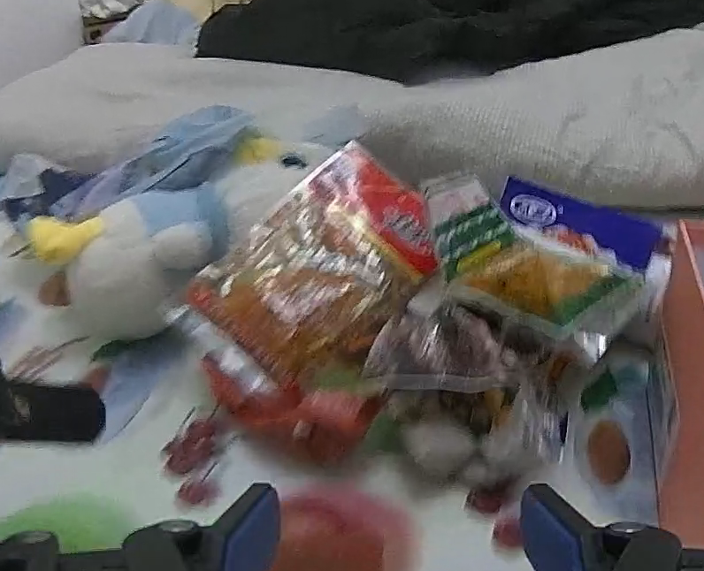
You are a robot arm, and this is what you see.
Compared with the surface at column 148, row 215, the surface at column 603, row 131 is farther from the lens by 5 in.
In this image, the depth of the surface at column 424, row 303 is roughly 17 in.
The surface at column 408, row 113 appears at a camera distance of 23 in.
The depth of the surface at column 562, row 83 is 25 in.
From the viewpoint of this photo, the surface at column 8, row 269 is 23 in away.
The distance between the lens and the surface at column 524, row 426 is 12 in.
